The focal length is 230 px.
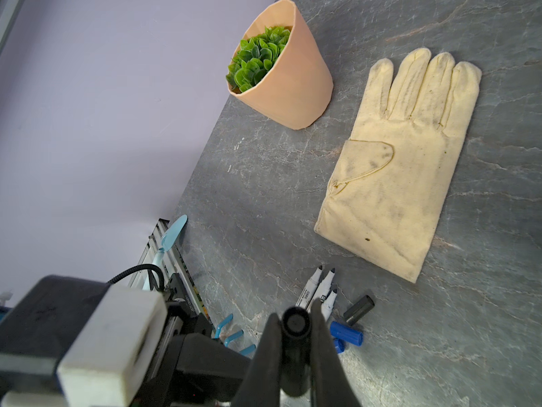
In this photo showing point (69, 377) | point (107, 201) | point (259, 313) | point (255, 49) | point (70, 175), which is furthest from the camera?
point (107, 201)

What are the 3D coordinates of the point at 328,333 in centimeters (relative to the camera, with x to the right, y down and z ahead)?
(2.0, 4.2, 7.9)

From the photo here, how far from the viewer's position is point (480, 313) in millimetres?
176

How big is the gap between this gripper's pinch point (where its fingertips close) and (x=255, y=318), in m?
0.28

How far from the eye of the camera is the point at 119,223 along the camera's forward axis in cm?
66.3

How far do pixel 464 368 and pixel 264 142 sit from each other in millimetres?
405

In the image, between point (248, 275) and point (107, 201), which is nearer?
point (248, 275)

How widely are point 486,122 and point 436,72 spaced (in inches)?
2.94

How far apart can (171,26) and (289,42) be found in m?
0.42

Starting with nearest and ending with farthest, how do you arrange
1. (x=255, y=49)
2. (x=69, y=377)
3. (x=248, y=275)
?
(x=69, y=377), (x=255, y=49), (x=248, y=275)

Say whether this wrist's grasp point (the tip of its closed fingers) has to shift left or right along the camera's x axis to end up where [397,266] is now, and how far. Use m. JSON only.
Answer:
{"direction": "right", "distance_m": 0.122}

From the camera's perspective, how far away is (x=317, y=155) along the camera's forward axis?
0.35m

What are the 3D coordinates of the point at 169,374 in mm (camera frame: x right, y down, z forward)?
(-58, 93, 142)

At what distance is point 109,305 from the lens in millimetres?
97

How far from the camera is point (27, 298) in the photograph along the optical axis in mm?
93

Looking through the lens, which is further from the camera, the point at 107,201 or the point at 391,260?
the point at 107,201

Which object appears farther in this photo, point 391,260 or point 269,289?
point 269,289

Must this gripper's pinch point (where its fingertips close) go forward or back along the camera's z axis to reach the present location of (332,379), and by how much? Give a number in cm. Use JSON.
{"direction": "back", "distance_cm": 3.5}

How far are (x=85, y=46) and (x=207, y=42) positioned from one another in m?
0.25

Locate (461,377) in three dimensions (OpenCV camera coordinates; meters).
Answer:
(0.157, 0.134, 0.176)

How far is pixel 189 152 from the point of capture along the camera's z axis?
2.191 ft

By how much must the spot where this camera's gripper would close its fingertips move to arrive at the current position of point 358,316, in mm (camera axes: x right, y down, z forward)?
(84, 64, 141)

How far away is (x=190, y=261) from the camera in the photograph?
0.53 meters

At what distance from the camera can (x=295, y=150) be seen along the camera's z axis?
384mm

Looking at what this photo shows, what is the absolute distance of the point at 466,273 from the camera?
188 millimetres

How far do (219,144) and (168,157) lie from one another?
0.16m

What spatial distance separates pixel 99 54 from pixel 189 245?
0.42 meters
